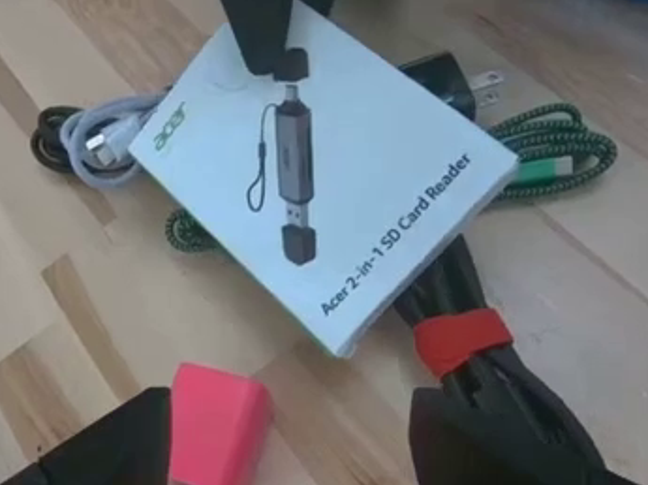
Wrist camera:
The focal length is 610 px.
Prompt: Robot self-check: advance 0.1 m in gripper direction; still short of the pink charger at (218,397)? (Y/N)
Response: N

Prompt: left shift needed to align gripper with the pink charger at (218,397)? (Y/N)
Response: Y

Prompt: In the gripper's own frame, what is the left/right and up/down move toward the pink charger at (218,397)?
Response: left: 0.016 m, down: 0.044 m

